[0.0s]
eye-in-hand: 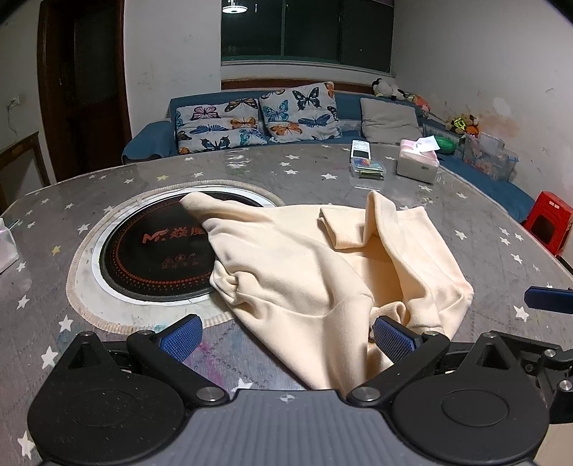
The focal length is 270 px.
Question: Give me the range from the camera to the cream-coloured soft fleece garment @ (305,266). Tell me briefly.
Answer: About 238 mm from the camera.

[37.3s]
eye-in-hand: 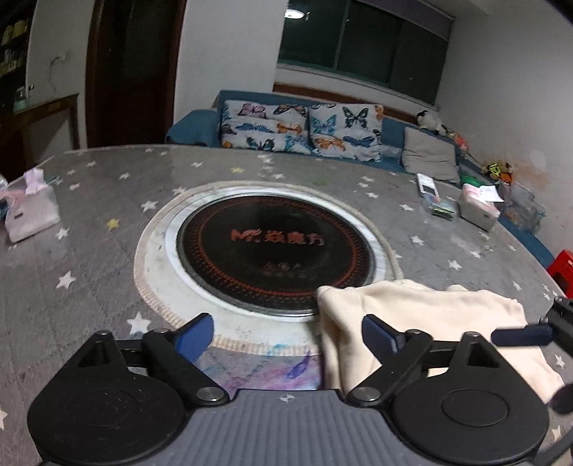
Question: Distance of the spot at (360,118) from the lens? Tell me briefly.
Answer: 1916 mm.

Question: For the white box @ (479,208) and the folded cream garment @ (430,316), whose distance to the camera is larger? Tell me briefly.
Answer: My answer is the white box.

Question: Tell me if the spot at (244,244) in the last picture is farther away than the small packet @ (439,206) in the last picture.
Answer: No.

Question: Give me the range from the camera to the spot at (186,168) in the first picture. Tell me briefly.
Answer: 527 mm, roughly.

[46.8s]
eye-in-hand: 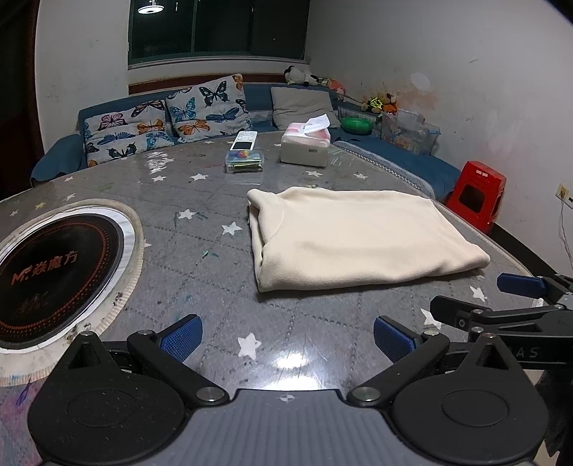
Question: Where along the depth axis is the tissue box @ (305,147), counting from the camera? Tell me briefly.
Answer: Approximately 470 mm.

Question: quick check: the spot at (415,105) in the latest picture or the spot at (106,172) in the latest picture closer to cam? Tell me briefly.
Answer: The spot at (106,172) in the latest picture, it seems.

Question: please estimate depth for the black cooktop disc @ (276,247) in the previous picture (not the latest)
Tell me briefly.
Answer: 307 mm from the camera.

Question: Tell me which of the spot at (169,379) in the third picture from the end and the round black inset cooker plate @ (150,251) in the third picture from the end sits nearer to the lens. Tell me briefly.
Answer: It's the spot at (169,379) in the third picture from the end.

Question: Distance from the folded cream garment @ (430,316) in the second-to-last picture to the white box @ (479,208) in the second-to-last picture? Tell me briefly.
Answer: Somewhere around 405 mm.

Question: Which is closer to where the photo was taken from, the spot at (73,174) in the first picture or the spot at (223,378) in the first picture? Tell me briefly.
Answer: Going with the spot at (223,378) in the first picture.

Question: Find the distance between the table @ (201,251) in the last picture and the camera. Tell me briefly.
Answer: Estimated at 268 mm.

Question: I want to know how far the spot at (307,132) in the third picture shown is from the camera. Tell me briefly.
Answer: Depth: 465 mm.

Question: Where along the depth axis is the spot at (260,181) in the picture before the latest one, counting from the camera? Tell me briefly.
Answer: About 453 mm.

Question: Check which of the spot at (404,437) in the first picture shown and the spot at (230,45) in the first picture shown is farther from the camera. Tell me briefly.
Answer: That's the spot at (230,45) in the first picture shown.

